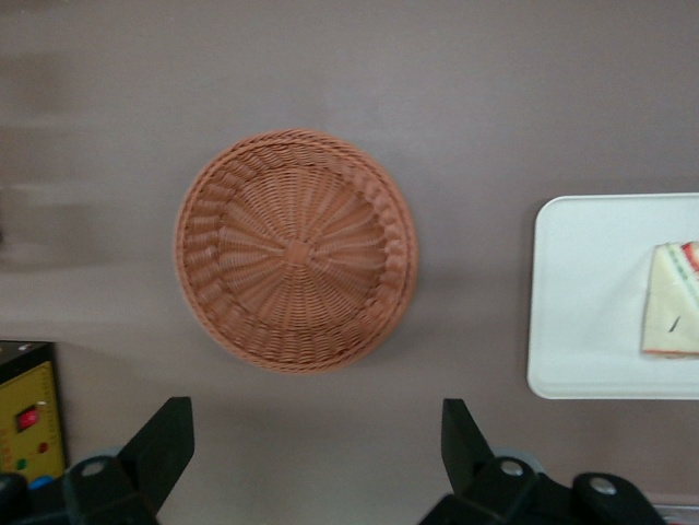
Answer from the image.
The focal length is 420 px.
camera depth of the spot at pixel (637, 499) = 9 cm
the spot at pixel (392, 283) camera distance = 52 cm
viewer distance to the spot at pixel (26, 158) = 56 cm
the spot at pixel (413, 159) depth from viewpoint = 53 cm
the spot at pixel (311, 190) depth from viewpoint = 53 cm
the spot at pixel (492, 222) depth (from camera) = 53 cm
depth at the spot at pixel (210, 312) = 54 cm
